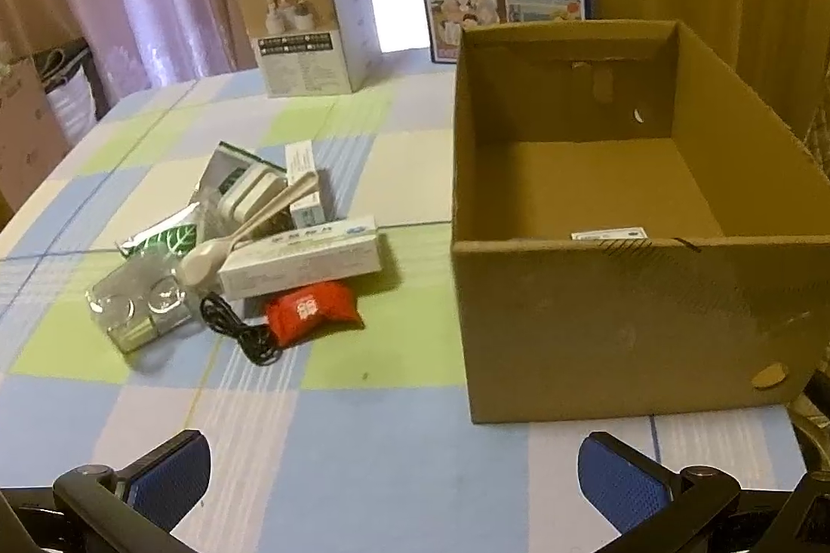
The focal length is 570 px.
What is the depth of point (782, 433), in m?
0.273
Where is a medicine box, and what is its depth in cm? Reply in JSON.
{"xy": [306, 262], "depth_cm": 40.6}
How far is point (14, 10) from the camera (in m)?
1.483
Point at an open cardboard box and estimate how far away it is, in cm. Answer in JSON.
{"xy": [646, 308], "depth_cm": 24.7}
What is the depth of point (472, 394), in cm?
30.5
